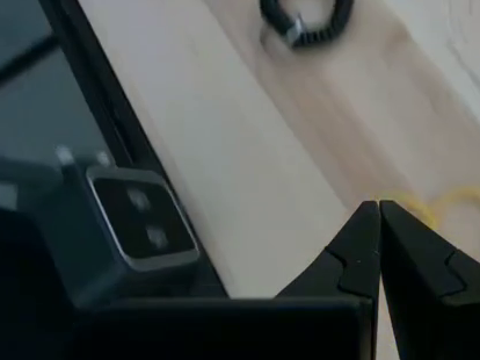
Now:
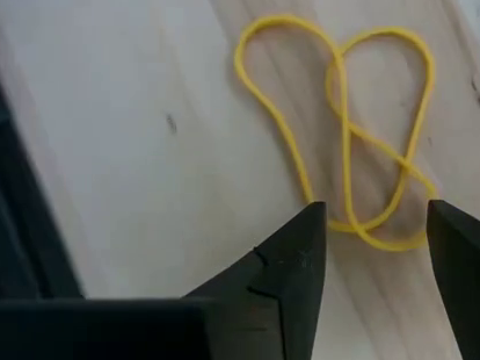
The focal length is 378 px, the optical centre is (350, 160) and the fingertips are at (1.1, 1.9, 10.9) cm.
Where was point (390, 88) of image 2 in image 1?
[472, 234]
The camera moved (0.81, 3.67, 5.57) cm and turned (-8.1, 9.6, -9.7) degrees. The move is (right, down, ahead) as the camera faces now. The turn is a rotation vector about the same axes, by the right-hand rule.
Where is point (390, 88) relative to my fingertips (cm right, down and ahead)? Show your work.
Match in image 1: (472, 234)
Lens distortion: small
Without the rotation = (472, 234) rotated by (8.1, -9.6, 9.7) degrees = (395, 191)
Shift in y = 191 − 88 = 103 px
Pixels from centre = 191 − 160 = 31 px
Depth = (focal length × move down − pixels from centre × move ahead) ÷ shift = (378 × 3.67 − 31 × 5.57) ÷ 103 = (1387.26 − 172.67) ÷ 103 = 1214.59 ÷ 103 = 11.8 cm
Right of the camera = (x − centre x) × depth ÷ focal length = (390 − 350) × 11.8 ÷ 378 = 1.2 cm
Down from the camera = (y − centre y) × depth ÷ focal length = (88 − 160) × 11.8 ÷ 378 = -2.2 cm
Offset = (right, down, depth) − fingertips = (1.2, -2.2, 11.8) − (1.1, 1.9, 10.9) = (0.1, -4.1, 0.9) cm
Would the fingertips close on that exact spot? no
